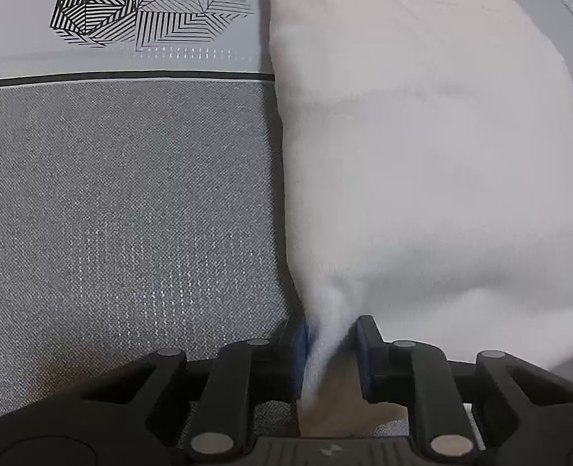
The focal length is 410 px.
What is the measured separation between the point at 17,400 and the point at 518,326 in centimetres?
21.8

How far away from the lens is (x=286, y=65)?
167mm

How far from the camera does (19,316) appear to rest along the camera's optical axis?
143mm

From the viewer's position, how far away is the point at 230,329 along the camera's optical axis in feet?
0.546

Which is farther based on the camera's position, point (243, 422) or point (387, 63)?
point (387, 63)

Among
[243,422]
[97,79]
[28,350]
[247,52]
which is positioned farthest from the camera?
[247,52]

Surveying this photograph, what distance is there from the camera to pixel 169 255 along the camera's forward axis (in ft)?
0.554

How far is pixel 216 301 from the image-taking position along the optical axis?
0.552 ft

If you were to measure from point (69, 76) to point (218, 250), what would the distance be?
0.121 m

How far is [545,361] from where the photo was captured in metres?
0.160

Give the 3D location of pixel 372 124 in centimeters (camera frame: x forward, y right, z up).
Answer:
(15.5, 3.3, 4.3)

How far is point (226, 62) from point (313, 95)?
0.242 feet

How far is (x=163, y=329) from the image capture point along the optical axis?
0.523 feet

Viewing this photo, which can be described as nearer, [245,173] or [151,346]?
[151,346]

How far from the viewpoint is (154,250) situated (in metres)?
0.168

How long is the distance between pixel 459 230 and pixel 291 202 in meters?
0.066

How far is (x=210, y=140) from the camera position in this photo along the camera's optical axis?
189 millimetres

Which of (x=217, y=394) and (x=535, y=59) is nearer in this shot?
(x=217, y=394)

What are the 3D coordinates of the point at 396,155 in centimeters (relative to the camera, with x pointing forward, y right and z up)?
(15.4, 4.3, 3.0)

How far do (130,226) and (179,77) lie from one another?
81mm

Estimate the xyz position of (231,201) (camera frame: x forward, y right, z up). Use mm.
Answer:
(183, -25, 14)

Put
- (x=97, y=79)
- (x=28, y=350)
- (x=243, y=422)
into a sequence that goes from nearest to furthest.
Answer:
(x=243, y=422) → (x=28, y=350) → (x=97, y=79)

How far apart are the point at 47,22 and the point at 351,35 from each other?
6.81 inches
